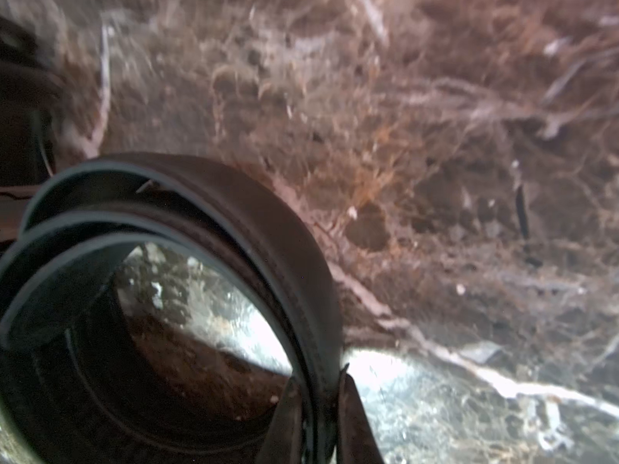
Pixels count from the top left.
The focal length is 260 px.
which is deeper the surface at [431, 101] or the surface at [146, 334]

The surface at [146, 334] lies farther out.

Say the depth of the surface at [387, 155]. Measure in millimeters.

Somewhere near 88 mm.

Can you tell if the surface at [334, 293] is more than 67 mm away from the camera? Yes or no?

yes

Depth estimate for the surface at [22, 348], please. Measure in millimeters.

Somewhere near 101 mm.

